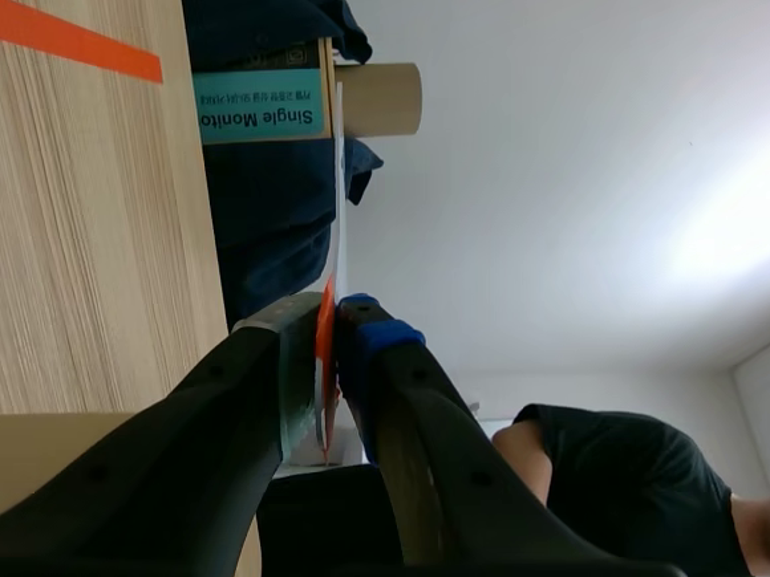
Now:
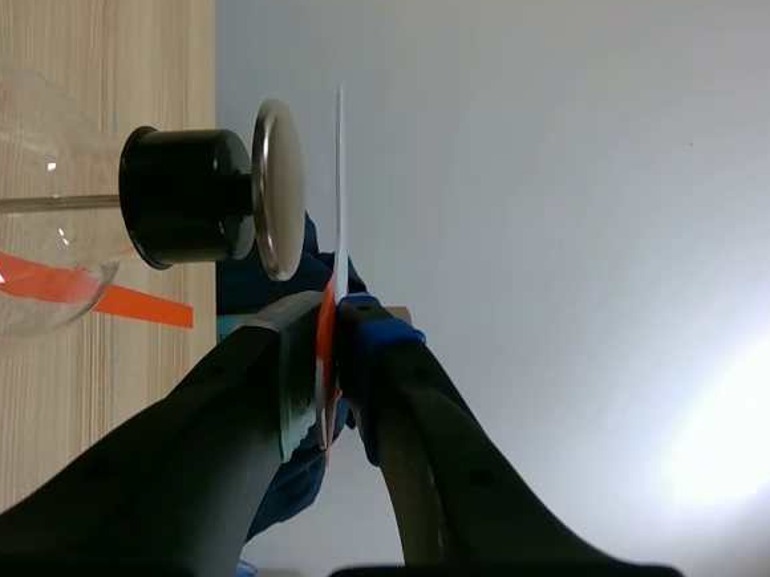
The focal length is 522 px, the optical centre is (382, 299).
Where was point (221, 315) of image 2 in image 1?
[198, 74]
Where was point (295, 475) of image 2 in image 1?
[296, 252]
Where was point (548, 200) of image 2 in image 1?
out of view
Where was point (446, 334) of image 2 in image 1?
[454, 107]
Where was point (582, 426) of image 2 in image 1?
[587, 208]
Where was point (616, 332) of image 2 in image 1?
[642, 105]
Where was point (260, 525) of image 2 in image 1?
[265, 300]
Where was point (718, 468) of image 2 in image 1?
[716, 251]
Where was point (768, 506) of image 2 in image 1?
[753, 285]
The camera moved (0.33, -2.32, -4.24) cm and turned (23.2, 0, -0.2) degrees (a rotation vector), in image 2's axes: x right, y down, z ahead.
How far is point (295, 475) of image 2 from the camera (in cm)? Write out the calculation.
Same point in image 1: (296, 252)
Lens distortion: small
Corrected for the turn = (296, 252) rotated by (-23.2, 0, 0.2) degrees = (292, 469)
Parallax in y = 469 − 475 = -6 px, too small to triangulate
Depth by eye ≈ 60.9 cm
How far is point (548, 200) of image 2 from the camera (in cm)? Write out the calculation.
Same point in image 1: out of view, so can't triangulate
Depth by eye ≈ 99.3 cm
